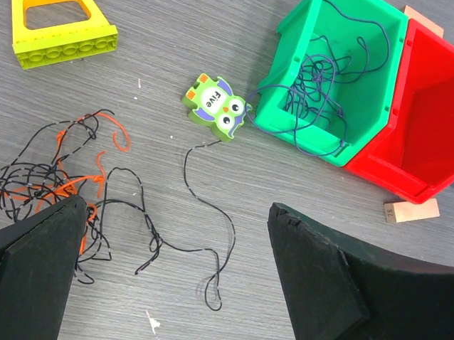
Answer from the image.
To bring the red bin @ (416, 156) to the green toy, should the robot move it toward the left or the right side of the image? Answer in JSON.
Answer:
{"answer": "left"}
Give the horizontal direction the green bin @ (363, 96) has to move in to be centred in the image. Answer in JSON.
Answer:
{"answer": "left"}
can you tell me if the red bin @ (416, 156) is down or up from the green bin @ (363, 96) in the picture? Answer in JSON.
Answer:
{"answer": "down"}
